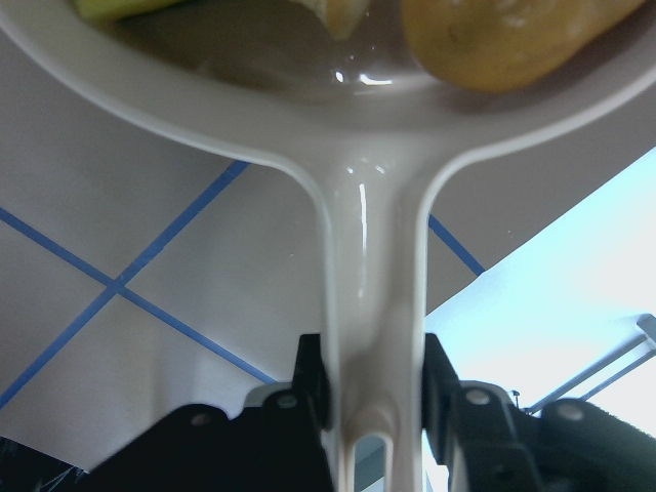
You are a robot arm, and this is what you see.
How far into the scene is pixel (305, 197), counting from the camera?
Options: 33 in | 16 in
16 in
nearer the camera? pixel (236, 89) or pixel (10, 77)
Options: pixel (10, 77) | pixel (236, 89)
pixel (236, 89)
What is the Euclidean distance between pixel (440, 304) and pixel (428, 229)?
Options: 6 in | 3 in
3 in
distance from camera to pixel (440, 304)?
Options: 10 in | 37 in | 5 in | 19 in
19 in
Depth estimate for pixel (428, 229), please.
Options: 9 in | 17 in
17 in
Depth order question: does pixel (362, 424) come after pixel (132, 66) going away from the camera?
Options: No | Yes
No
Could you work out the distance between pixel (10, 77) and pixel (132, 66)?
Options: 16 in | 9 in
9 in
